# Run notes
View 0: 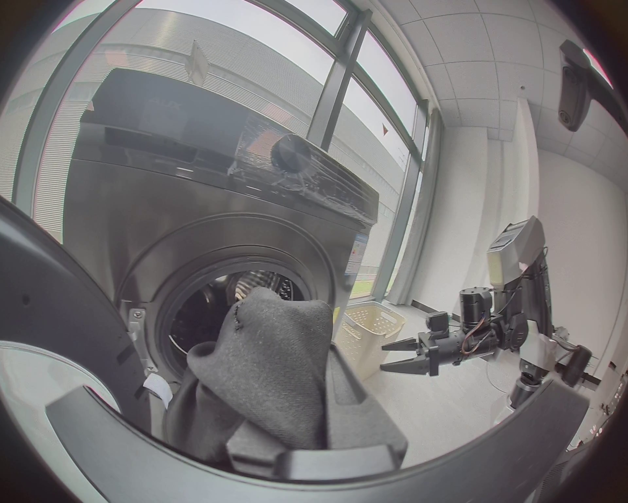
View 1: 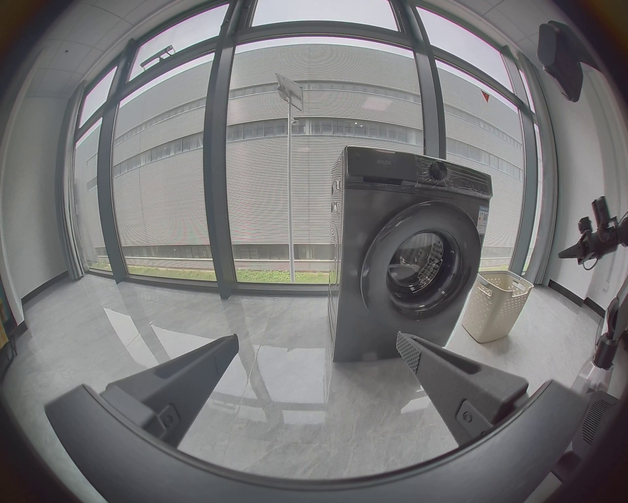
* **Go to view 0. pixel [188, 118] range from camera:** 135 mm
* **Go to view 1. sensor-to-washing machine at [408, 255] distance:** 567 mm
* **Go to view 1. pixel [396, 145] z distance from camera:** 954 mm
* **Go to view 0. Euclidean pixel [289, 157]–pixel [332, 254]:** 209 mm
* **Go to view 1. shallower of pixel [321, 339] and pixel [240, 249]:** Pixel [321, 339]
